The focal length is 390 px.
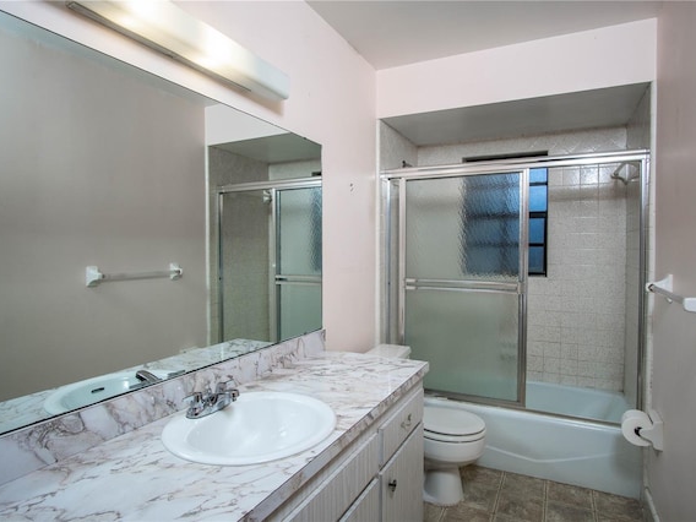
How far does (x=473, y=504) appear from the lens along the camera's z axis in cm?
203

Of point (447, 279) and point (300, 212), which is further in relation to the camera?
point (447, 279)

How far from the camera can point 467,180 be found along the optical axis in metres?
2.40

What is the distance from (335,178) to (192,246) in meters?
0.99

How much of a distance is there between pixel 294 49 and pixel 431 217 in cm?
129

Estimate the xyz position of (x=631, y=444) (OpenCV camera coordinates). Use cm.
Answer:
(149, 96, 199)

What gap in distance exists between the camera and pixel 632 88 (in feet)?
6.72

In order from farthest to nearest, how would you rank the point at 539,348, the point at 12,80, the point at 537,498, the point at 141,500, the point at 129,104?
1. the point at 539,348
2. the point at 537,498
3. the point at 129,104
4. the point at 12,80
5. the point at 141,500

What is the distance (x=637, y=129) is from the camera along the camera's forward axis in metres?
2.33

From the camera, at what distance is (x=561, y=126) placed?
9.07 ft

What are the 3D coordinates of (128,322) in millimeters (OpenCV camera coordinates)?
(-618, 175, 1110)

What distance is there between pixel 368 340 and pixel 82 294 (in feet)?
5.78

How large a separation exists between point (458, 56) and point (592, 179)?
1.39 m

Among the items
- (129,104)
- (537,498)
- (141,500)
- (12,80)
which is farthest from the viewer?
(537,498)

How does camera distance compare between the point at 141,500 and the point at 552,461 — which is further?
the point at 552,461

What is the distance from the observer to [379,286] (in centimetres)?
263

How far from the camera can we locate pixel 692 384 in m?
1.30

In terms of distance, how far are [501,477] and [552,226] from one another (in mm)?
1834

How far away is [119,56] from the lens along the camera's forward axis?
3.49 ft

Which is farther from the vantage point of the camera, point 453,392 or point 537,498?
point 453,392

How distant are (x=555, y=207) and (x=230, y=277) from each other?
8.44ft

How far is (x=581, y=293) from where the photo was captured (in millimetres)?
2871

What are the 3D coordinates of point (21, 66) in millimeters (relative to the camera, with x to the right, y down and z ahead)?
(-728, -433, 887)
